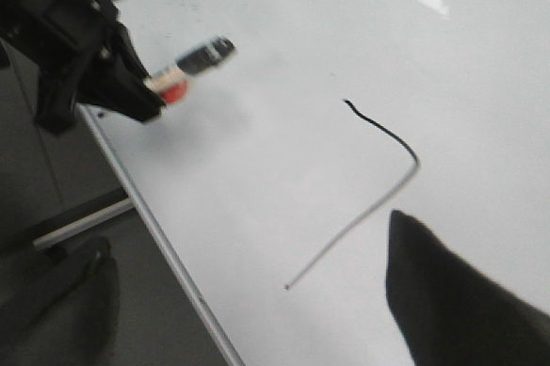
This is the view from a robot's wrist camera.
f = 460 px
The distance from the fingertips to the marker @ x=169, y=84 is 0.287 meters.
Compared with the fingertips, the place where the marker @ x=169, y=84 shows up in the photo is higher.
